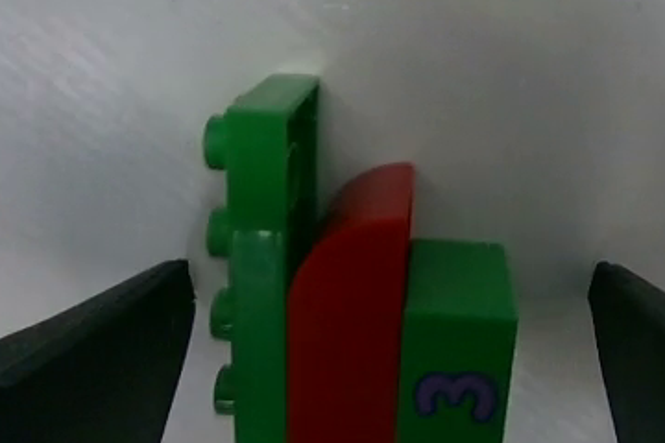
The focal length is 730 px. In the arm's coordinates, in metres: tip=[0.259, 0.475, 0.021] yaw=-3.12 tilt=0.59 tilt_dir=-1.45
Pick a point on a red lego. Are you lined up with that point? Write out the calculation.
Red lego: at (346, 309)
Going straight down, the gripper lands at: (388, 281)
Offset right in the image ≈ -0.004 m
Offset up in the image ≈ 0.008 m (measured in the arm's xy plane; from this camera angle, the point appears below the landing spot)
Image right, in the arm's axes = (cos(yaw), sin(yaw)) = (cos(-3.12), sin(-3.12)) = (-1.000, -0.022)
Image up, in the arm's axes = (-sin(yaw), cos(yaw)) = (0.022, -1.000)
Move = offset right × image right + offset up × image up = -0.004 × (-1.000, -0.022) + 0.008 × (0.022, -1.000) = (0.004, -0.008) m
Goal = tip + move = (0.259, 0.475) + (0.004, -0.008) = (0.263, 0.467) m
Distance to move = √(0.004² + (-0.008)²) = 0.009 m
Lined up (within 0.02 m)? 0.009 < 0.02, so yes
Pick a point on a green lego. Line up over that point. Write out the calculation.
Green lego: at (460, 299)
Going straight down, the gripper lands at: (388, 281)
Offset right in the image ≈ 0.015 m
Offset up in the image ≈ 0.007 m (measured in the arm's xy plane; from this camera angle, the point appears below the landing spot)
Image right, in the arm's axes = (cos(yaw), sin(yaw)) = (cos(-3.12), sin(-3.12)) = (-1.000, -0.022)
Image up, in the arm's axes = (-sin(yaw), cos(yaw)) = (0.022, -1.000)
Move = offset right × image right + offset up × image up = 0.015 × (-1.000, -0.022) + 0.007 × (0.022, -1.000) = (-0.015, -0.007) m
Goal = tip + move = (0.259, 0.475) + (-0.015, -0.007) = (0.244, 0.468) m
Distance to move = √((-0.015)² + (-0.007)²) = 0.017 m
Lined up already (within 0.02 m)? 0.017 < 0.02, so yes
